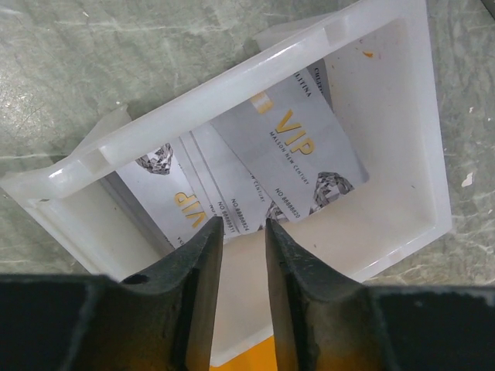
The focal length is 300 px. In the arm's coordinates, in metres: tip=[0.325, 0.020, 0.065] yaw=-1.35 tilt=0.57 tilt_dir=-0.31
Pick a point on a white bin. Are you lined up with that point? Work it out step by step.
White bin: pixel (373, 42)
Where the gripper would land: (227, 192)
Error right in the picture ≈ 0.050 m
Error up in the picture ≈ 0.082 m
Picture right, in the arm's axes = (cos(yaw), sin(yaw)) = (cos(-1.35), sin(-1.35)) = (0.219, -0.976)
Picture up, in the arm's axes = (-sin(yaw), cos(yaw)) = (0.976, 0.219)
Move = error right * picture right + error up * picture up = 0.050 * (0.219, -0.976) + 0.082 * (0.976, 0.219) = (0.091, -0.031) m
Target = tip + move = (0.325, 0.020) + (0.091, -0.031) = (0.416, -0.011) m
Length of the move = sqrt(0.091^2 + (-0.031)^2) = 0.096 m
Lined up (within 0.02 m)? 0.096 >= 0.02, so no
